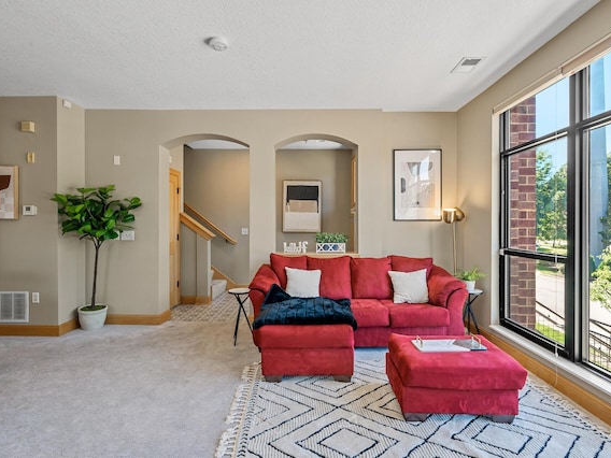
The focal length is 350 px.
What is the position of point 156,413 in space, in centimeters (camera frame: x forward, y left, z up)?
(236, 101, -125)

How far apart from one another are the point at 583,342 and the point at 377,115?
10.4ft

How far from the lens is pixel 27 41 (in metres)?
2.81

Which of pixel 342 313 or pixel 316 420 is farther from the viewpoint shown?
pixel 342 313

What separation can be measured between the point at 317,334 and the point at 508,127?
290 centimetres

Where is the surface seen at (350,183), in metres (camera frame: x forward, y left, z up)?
(6.88, -0.87, 0.89)

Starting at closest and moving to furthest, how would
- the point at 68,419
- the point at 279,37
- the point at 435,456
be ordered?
the point at 435,456 → the point at 68,419 → the point at 279,37

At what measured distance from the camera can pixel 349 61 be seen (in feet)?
10.5

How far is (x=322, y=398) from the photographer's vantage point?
2.56 metres

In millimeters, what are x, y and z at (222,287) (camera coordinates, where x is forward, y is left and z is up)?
(6402, 1524, -1070)

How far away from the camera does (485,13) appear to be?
248 centimetres

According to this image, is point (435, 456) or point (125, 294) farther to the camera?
point (125, 294)

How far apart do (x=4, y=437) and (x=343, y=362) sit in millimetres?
2240

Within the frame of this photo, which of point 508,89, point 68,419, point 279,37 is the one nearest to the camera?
point 68,419

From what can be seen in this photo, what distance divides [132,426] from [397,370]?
68.9 inches

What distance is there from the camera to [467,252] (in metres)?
4.38

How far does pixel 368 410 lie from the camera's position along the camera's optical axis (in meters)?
2.39

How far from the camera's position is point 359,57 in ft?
10.2

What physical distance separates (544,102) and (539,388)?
93.8 inches

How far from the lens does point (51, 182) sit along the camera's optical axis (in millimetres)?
4055

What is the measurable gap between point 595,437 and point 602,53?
2410mm

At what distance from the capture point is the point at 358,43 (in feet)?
9.42

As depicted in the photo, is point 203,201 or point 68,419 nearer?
point 68,419
